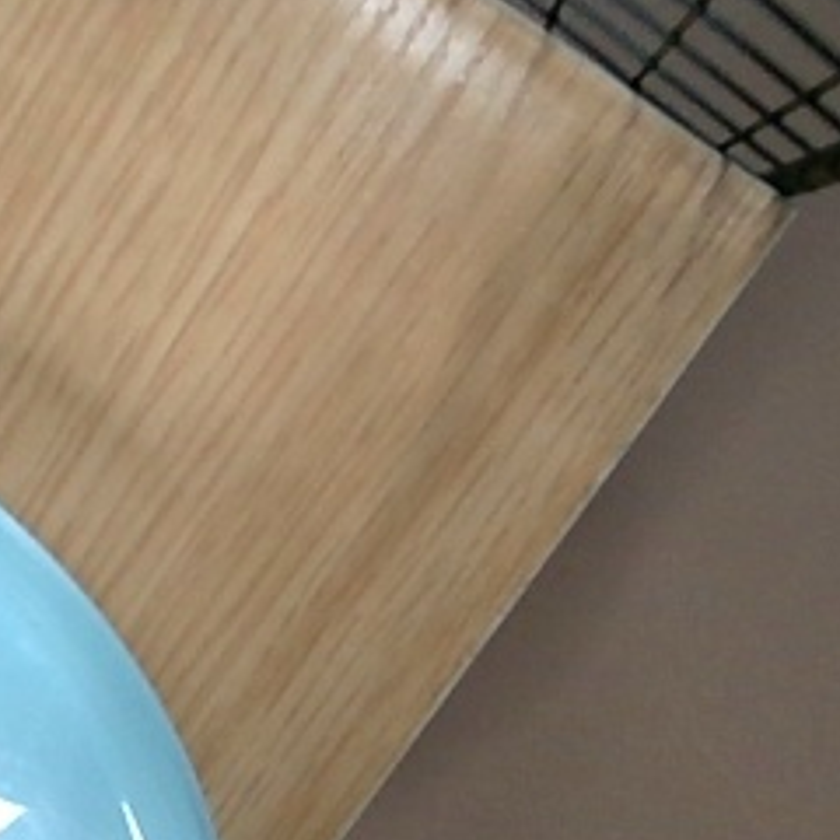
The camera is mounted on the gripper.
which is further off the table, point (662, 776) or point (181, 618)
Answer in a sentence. The one that's higher is point (181, 618).
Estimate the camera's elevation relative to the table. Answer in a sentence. The lens's height over the table is 32.0 centimeters.
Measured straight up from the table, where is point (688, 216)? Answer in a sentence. Measured up from the table, point (688, 216) is at 15.6 centimeters.
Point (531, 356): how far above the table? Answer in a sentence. Point (531, 356) is 15.6 centimeters above the table.
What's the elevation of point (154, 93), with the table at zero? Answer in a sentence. Relative to the table, the height of point (154, 93) is 15.8 centimeters.
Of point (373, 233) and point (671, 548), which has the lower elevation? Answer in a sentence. Of point (373, 233) and point (671, 548), point (671, 548) is lower.
